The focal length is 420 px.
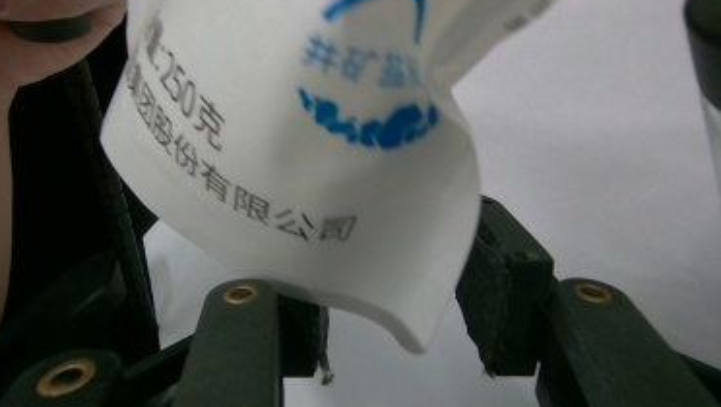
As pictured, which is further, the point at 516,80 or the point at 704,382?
the point at 516,80

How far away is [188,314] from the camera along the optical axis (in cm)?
26.5

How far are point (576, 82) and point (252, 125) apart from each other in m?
0.17

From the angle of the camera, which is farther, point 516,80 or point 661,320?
point 516,80

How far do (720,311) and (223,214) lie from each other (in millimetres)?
120

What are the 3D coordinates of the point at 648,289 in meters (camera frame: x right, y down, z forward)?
(0.080, 0.024, 0.118)

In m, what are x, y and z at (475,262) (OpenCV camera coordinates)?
(0.023, 0.012, 0.083)

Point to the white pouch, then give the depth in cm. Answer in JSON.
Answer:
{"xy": [307, 134], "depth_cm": 5.8}

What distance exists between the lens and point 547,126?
181 mm

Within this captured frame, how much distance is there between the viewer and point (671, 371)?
0.05 meters

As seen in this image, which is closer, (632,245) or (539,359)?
(539,359)

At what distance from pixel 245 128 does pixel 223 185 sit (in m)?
0.01

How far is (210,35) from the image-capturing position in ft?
0.20

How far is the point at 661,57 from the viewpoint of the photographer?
16.8 centimetres

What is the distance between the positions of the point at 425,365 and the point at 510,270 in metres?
0.09

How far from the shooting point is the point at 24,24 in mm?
131

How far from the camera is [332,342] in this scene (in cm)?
17.7

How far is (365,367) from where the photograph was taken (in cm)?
15.8
